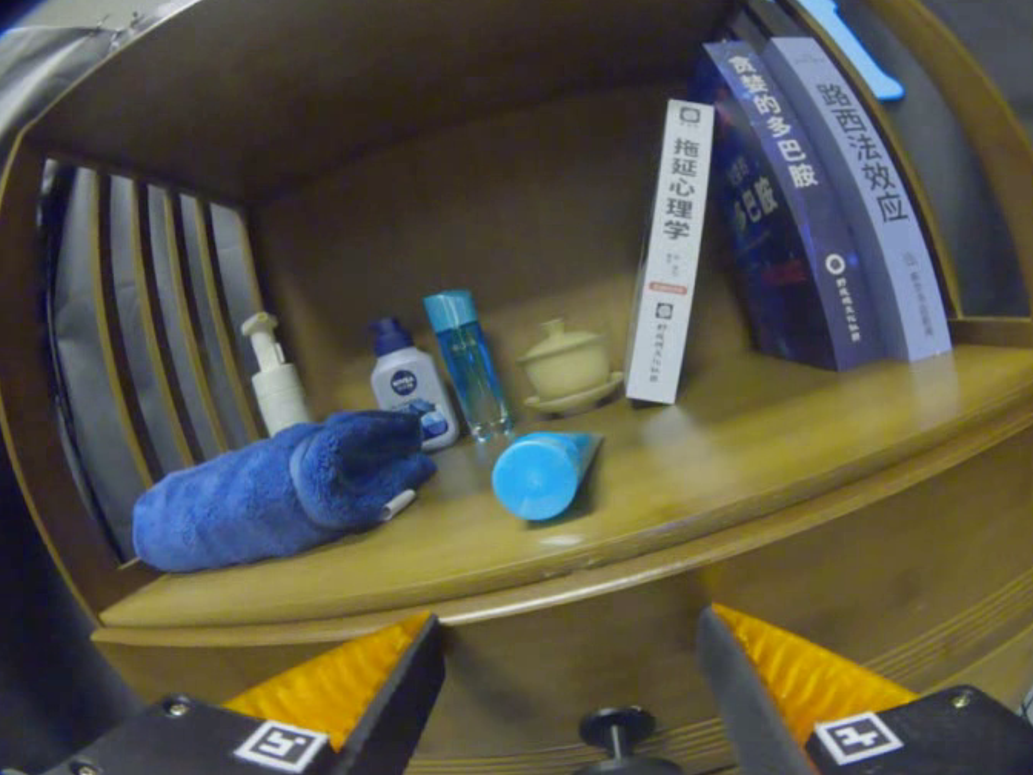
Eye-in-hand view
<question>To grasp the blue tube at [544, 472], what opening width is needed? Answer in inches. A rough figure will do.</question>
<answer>About 1 in across.</answer>
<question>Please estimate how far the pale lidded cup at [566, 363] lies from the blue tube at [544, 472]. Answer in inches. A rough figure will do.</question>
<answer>Somewhere around 9 in.</answer>
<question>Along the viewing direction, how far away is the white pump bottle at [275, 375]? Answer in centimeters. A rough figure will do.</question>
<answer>Approximately 38 cm.</answer>
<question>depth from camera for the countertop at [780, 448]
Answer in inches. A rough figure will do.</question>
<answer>About 7 in from the camera.</answer>
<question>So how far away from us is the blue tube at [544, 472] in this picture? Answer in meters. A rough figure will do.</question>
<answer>Its depth is about 0.17 m.</answer>
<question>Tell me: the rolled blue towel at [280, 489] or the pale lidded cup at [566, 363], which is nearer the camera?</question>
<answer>It looks like the rolled blue towel is nearer.</answer>
